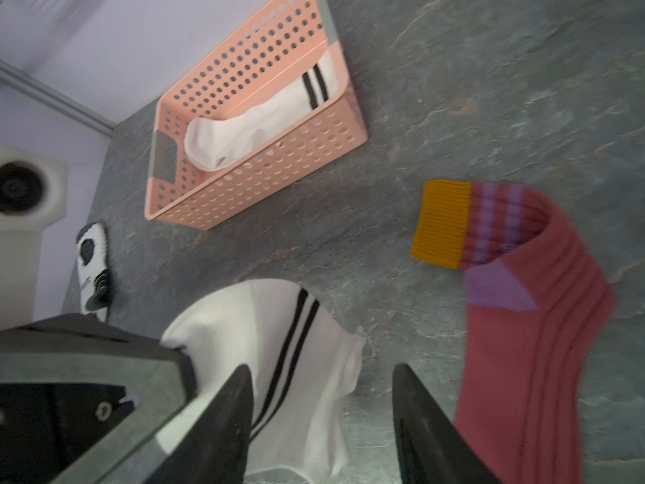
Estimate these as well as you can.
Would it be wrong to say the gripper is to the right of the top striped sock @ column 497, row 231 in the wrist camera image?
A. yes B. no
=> A
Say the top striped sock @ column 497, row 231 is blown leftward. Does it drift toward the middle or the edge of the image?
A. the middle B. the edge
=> A
